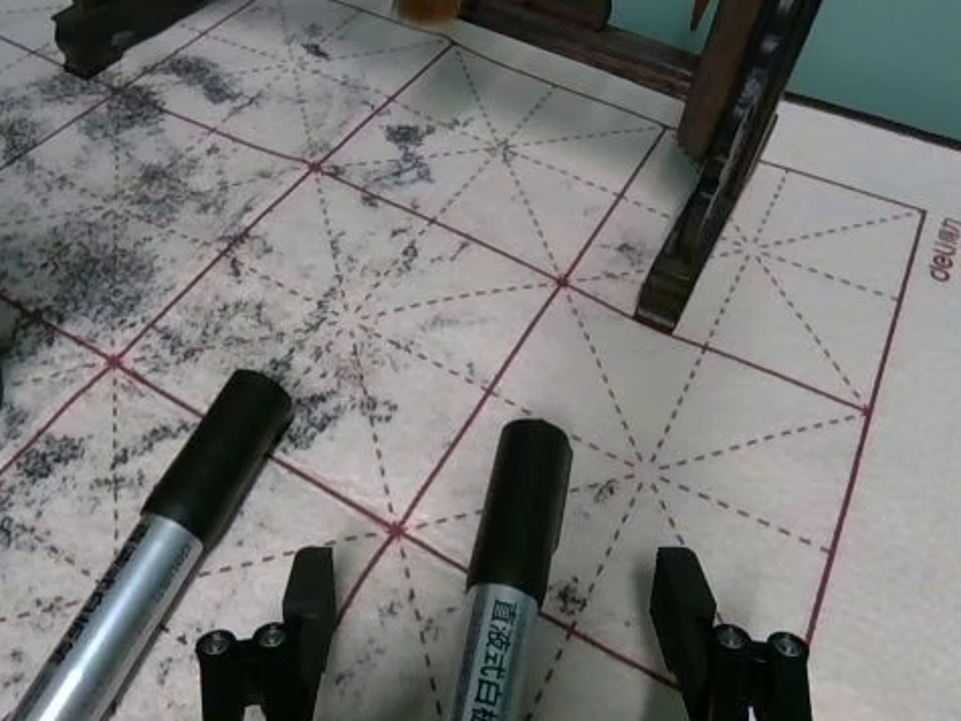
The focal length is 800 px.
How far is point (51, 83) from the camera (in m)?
0.318
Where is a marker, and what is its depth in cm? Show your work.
Location: (200, 493)
Opposite edges: (100, 584), (157, 621)
Span in pixels = √((157 - 100)² + (621 - 584)²) = 68 px
Actual span ≈ 1.5 cm
Depth = focal length · actual span / span in pixels = 800 · 1.5 / 68 = 17.6 cm
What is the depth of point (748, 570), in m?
0.199
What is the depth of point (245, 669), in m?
0.133
